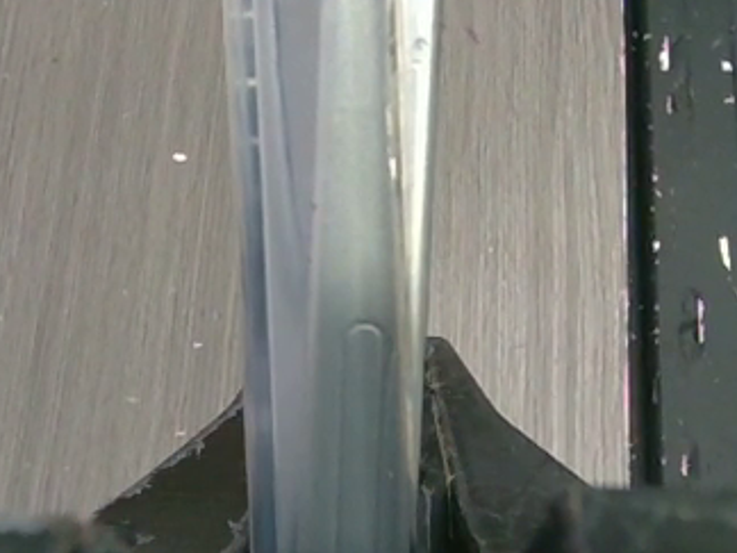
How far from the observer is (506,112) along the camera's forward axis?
428 millimetres

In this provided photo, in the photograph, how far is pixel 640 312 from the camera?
41.3cm

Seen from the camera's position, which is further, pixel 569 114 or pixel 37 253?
pixel 569 114

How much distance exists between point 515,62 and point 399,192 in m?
0.39

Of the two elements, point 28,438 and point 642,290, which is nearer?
point 28,438

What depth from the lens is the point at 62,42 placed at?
42.6cm

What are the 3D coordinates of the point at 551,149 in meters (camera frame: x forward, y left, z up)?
(0.424, -0.080, 0.056)

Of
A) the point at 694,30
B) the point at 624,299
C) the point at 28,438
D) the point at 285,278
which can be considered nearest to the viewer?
the point at 285,278

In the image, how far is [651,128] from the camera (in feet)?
1.41

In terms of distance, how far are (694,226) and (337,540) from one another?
1.251 feet

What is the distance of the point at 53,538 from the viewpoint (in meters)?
0.04

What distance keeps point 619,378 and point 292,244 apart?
0.35 metres

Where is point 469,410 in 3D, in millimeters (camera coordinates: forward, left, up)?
(108, -11, -15)

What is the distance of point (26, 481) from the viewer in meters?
0.37

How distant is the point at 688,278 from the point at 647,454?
0.247ft

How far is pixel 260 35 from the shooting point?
61mm

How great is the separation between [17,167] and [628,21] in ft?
0.92

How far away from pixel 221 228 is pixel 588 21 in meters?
0.19

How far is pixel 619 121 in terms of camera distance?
430 mm

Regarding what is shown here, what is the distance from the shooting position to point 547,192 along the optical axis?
1.373 feet

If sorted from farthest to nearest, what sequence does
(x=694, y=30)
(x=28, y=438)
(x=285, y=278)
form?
(x=694, y=30) → (x=28, y=438) → (x=285, y=278)

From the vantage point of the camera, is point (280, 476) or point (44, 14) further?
point (44, 14)

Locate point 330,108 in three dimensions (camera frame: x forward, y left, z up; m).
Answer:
(0.061, 0.002, 0.011)
